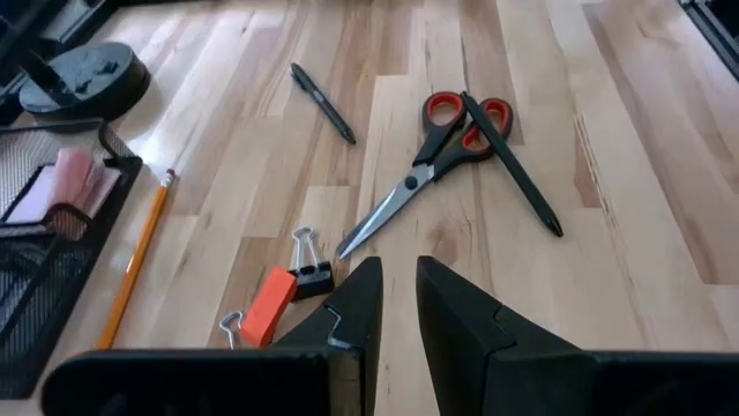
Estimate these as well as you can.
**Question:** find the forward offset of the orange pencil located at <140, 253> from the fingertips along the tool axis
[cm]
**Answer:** 16.5 cm more.

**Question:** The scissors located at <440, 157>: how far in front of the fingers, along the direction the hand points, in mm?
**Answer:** Something like 203 mm.

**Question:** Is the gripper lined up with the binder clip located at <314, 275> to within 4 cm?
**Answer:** No.

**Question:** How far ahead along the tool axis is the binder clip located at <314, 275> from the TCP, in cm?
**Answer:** That'd be 12.7 cm.

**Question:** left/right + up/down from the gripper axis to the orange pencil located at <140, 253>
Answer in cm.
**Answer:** Go 19.2 cm to the left and 7.5 cm down.

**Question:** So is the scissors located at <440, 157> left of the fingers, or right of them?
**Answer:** From what I can see, right.

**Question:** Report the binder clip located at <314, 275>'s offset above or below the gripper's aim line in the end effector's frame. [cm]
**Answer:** The gripper's vertical error to the binder clip located at <314, 275>, expressed in its own frame, is 7.2 cm down.

